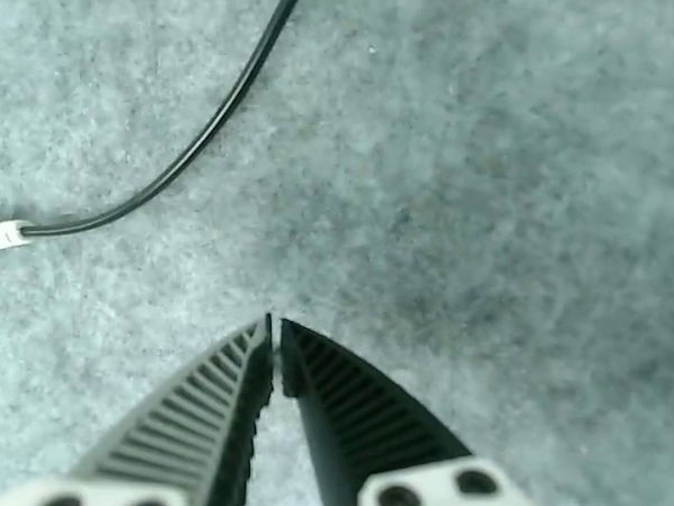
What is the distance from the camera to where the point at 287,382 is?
0.397 feet

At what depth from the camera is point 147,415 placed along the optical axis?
9.3 cm

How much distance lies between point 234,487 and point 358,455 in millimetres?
23

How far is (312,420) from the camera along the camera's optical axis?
101mm

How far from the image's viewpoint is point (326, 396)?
0.101 metres

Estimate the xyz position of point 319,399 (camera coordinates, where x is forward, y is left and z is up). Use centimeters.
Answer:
(10.0, 0.3, -2.8)

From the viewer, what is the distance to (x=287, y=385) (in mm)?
121

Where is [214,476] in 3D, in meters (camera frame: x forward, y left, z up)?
(0.081, 0.019, -0.035)

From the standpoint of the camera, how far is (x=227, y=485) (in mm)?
86

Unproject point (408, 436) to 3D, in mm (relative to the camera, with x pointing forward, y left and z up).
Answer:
(91, -13, -32)

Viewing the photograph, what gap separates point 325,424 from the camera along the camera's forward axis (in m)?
0.095

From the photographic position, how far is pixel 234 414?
0.094 metres

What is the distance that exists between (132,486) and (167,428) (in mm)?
13

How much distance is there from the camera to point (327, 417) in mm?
96

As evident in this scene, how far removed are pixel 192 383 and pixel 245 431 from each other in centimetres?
1.4
